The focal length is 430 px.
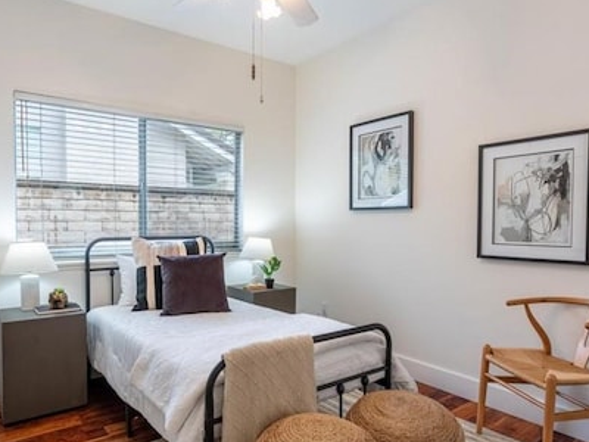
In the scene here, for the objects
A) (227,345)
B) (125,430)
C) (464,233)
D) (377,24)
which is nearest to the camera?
(227,345)

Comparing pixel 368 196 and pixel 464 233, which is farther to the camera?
pixel 368 196

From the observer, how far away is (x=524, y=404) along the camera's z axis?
8.85ft

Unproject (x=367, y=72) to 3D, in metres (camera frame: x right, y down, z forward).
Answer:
(0.63, -1.27, 3.77)

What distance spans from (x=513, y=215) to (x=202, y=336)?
207 cm

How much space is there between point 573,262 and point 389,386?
1286 mm

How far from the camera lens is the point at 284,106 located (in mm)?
4497

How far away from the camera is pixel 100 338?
9.02 ft

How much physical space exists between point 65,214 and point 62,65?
3.64ft

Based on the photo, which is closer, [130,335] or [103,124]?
[130,335]

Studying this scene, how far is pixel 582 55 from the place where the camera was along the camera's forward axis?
2.49m

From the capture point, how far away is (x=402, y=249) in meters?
3.45

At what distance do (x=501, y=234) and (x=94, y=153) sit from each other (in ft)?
10.1

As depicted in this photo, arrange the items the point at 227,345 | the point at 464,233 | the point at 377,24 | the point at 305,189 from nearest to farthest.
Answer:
the point at 227,345
the point at 464,233
the point at 377,24
the point at 305,189

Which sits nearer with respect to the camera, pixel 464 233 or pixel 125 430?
pixel 125 430

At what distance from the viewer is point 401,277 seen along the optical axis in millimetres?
3458

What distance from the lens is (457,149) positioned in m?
3.10

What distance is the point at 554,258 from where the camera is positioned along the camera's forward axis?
101 inches

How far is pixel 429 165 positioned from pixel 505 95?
2.28 feet

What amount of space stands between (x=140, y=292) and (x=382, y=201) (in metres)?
2.03

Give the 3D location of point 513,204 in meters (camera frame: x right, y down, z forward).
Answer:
(1.40, -0.10, 2.77)

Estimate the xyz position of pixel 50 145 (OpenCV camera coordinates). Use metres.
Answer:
(-1.83, -0.56, 3.22)

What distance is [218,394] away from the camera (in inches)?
68.8
